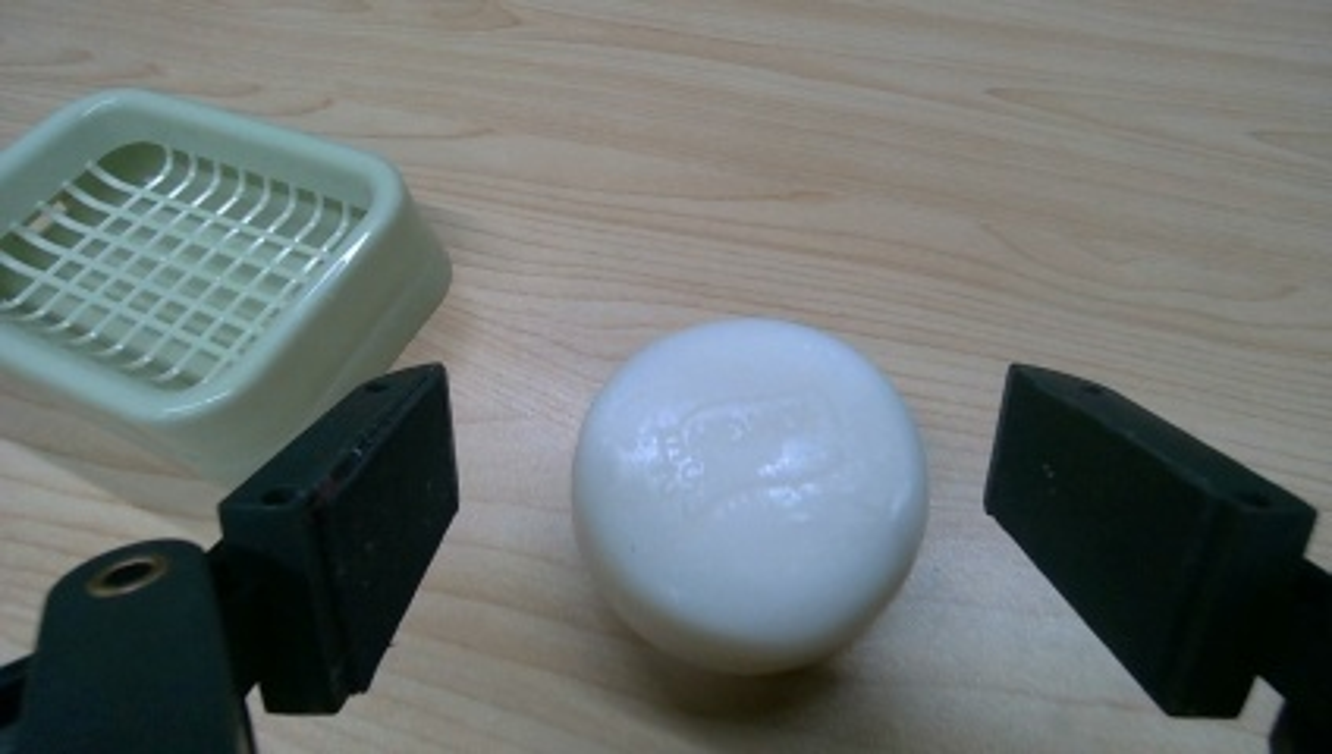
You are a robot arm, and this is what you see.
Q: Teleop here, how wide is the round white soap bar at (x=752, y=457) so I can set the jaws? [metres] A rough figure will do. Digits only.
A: 0.06
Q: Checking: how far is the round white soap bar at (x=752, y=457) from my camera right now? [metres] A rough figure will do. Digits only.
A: 0.12
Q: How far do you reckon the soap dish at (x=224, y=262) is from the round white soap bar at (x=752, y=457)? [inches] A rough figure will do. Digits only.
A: 6
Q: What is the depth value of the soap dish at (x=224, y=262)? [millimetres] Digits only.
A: 187
